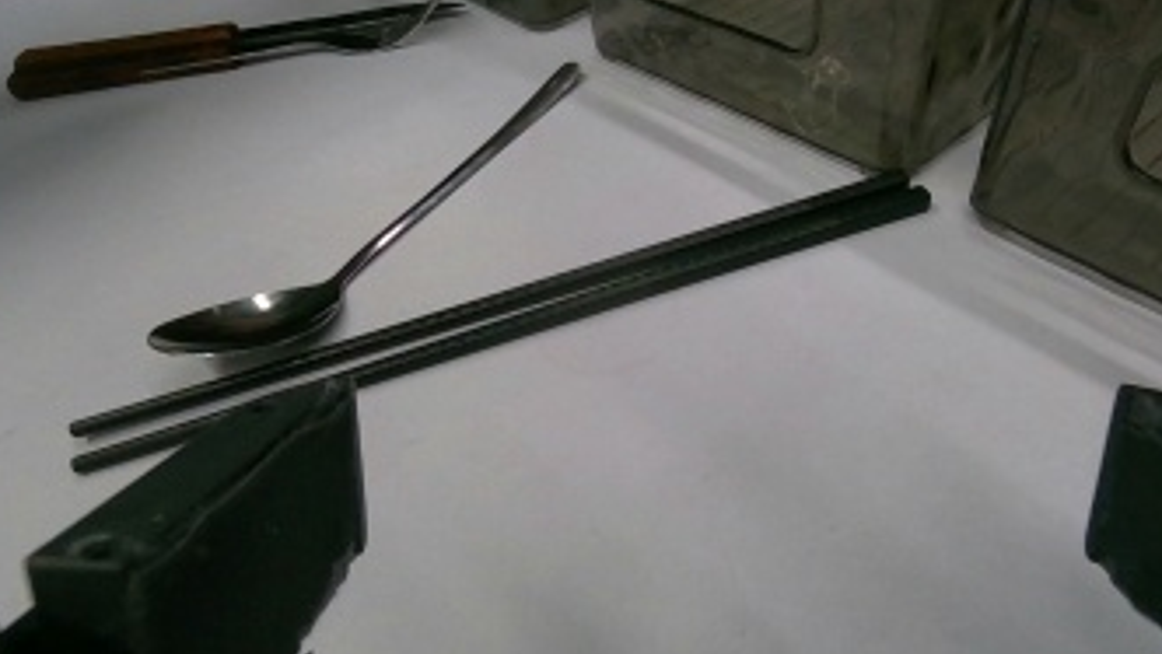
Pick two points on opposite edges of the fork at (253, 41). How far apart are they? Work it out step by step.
True size ~ 20.1 cm
Edges: (8, 81), (460, 9)
Apparent size = sqrt((460 - 8)**2 + (81 - 9)**2) = 458 px
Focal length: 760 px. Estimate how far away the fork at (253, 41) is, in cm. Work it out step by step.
Depth = focal length * true size / apparent size = 760 * 20.1 / 458 = 33.4 cm
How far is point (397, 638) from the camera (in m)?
0.151
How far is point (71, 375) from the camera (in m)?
0.215
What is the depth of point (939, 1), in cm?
19.4
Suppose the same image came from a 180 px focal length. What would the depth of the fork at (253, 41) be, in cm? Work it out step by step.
Depth = focal length * true size / apparent size = 180 * 20.1 / 458 = 7.9 cm
